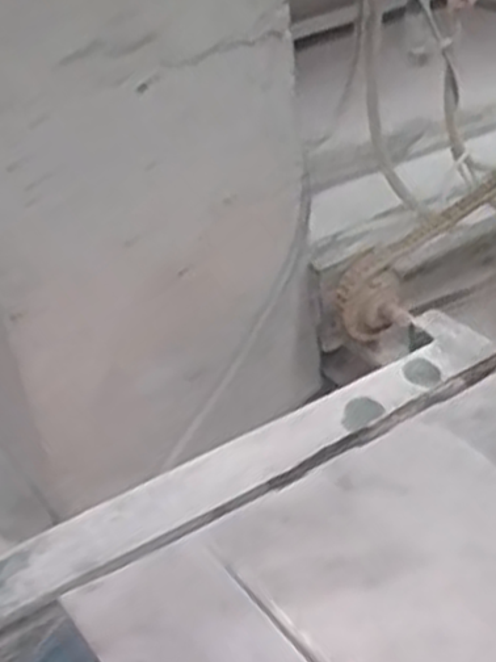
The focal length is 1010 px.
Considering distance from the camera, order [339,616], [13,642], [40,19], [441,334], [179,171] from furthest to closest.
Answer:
1. [179,171]
2. [40,19]
3. [441,334]
4. [13,642]
5. [339,616]

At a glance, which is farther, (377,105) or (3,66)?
(377,105)

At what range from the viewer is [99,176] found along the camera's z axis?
147.9 cm

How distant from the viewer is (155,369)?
1.733m

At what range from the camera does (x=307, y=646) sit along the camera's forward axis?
59.8 centimetres

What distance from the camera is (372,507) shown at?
688mm

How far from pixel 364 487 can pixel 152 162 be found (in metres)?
0.903

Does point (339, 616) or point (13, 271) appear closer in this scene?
point (339, 616)

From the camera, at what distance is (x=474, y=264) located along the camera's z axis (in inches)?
83.75

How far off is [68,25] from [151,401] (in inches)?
25.49

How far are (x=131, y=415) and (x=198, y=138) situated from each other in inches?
20.00

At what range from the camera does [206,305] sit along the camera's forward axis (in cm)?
168.8

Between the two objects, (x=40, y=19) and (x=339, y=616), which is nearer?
(x=339, y=616)

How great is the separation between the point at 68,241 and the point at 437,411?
0.886m

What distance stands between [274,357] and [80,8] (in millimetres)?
683

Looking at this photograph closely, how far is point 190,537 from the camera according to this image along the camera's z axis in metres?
0.702

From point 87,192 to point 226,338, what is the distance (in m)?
0.378

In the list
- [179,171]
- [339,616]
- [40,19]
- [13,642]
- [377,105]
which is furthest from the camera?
[377,105]

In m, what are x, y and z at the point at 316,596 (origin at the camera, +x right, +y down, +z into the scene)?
(0.043, 0.168, 0.630)

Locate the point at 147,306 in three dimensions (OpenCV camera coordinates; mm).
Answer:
(-156, -36, 1648)

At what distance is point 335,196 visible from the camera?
103.80 inches

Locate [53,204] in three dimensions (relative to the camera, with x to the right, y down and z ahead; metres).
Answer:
(-0.266, -0.171, 1.474)

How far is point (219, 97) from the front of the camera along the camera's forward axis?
59.47 inches
